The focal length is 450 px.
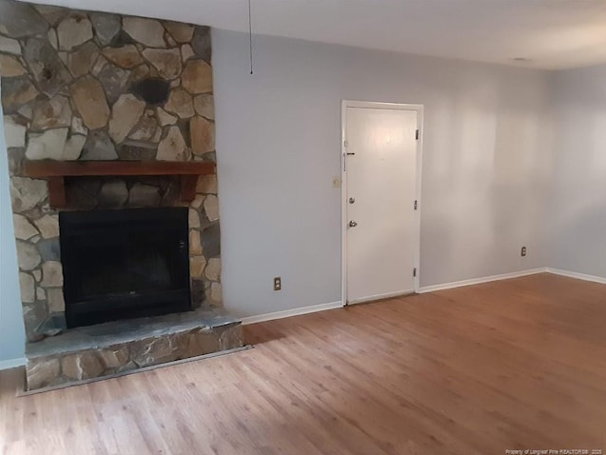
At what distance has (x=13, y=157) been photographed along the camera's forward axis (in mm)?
3028

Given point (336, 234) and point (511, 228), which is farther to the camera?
point (511, 228)

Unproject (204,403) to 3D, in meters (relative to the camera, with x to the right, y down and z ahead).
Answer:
(-0.58, 1.04, 2.65)

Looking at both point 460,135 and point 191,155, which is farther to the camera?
point 460,135

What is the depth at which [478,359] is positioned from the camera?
10.5 ft

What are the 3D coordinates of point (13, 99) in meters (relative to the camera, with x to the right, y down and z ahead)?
(-1.94, -0.86, 3.00)

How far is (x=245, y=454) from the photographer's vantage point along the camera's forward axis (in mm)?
2164

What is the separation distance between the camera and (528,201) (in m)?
5.59

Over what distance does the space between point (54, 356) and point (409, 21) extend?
340cm

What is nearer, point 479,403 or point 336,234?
point 479,403

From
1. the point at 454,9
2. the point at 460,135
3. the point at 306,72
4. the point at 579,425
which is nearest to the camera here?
the point at 579,425

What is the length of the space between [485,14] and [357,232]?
2.14 meters

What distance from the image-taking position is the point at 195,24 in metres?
3.47

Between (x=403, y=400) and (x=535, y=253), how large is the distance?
3931 mm

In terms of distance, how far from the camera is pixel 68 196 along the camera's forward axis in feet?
10.5

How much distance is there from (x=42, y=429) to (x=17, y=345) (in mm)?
1008

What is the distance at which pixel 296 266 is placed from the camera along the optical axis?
13.6 feet

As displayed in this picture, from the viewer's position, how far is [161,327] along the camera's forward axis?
10.7ft

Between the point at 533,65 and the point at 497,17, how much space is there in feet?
7.25

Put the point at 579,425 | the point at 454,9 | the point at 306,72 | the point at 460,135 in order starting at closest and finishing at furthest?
1. the point at 579,425
2. the point at 454,9
3. the point at 306,72
4. the point at 460,135

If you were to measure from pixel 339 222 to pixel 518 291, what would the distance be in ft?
7.34

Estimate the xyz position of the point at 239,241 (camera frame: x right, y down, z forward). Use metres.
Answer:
(-0.55, 0.12, 3.86)

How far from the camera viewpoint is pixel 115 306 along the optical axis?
11.3ft
